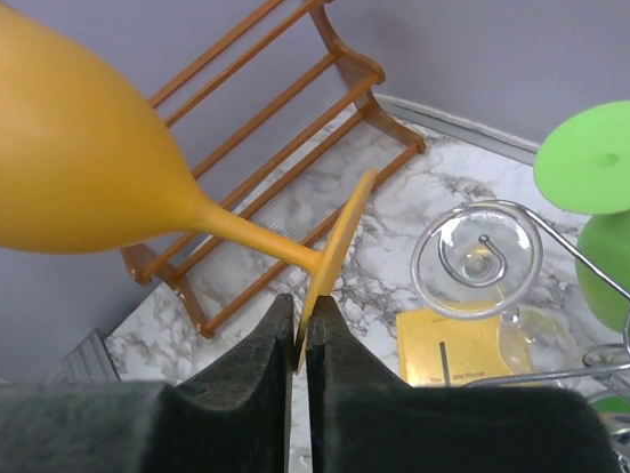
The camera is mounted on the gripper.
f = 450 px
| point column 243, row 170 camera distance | 92.1 cm. |
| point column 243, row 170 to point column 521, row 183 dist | 52.4 cm. |
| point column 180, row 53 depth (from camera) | 77.9 cm. |
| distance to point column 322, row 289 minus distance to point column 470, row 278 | -11.2 cm. |
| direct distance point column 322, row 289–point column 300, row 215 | 70.3 cm. |
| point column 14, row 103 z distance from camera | 13.6 cm. |
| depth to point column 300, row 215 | 82.7 cm. |
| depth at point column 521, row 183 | 65.3 cm. |
